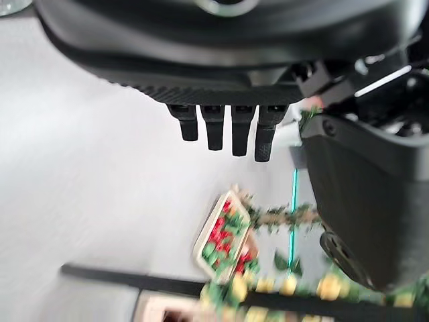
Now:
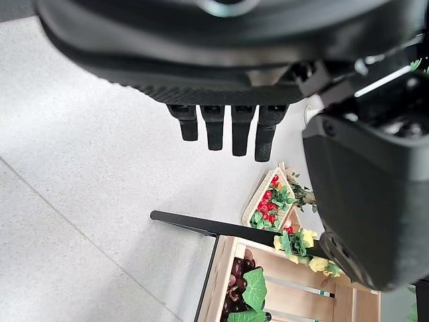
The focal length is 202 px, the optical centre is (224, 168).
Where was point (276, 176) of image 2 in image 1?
[228, 200]
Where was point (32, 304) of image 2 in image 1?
out of view
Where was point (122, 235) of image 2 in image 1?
[17, 304]
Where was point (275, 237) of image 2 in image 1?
[204, 288]
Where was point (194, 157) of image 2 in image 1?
[127, 190]
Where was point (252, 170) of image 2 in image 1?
[202, 196]
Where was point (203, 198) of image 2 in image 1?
[141, 237]
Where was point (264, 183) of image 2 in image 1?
[215, 210]
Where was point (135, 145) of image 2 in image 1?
[37, 182]
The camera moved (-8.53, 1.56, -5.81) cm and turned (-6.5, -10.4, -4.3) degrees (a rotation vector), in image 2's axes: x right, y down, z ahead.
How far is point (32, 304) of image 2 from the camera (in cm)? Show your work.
In image 1: out of view, so can't triangulate
Depth by eye ≈ 43.1 cm
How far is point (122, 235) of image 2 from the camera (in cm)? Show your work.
In image 1: (17, 304)
Lens distortion: too large to triangulate
Depth by eye ≈ 59.0 cm
